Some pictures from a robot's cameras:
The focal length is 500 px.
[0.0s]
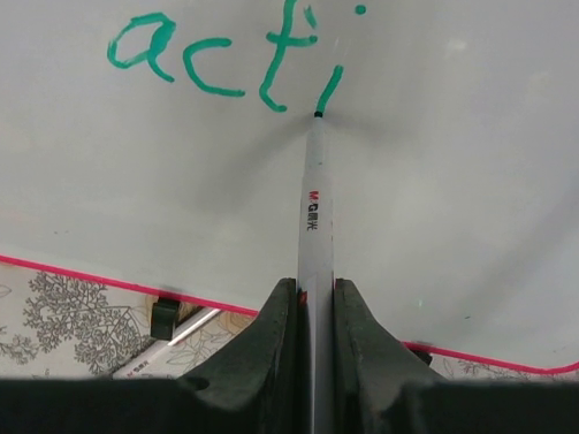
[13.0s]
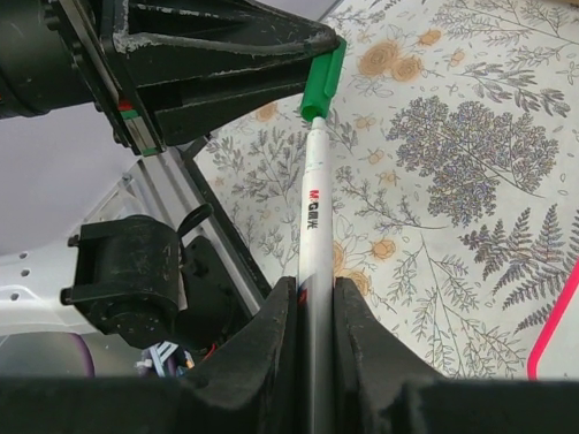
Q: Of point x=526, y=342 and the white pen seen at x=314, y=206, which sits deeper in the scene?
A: point x=526, y=342
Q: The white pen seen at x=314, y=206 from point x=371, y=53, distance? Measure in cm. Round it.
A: 41 cm
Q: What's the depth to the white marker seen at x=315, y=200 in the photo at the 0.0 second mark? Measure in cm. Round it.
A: 15 cm
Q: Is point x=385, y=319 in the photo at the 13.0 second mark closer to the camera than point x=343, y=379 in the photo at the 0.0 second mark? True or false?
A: false
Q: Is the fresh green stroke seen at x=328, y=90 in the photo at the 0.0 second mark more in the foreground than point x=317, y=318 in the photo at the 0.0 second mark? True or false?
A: false
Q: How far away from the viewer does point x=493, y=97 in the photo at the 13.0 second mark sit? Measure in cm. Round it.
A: 41 cm
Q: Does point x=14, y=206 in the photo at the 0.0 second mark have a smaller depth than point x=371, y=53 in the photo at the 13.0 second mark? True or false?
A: true
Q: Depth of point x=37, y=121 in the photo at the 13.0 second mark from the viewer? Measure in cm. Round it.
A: 61 cm
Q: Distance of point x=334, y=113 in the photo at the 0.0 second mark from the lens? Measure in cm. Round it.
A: 18 cm
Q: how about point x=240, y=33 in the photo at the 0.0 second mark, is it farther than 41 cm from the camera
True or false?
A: false
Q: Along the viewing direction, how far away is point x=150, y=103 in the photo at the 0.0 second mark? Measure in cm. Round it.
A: 19 cm
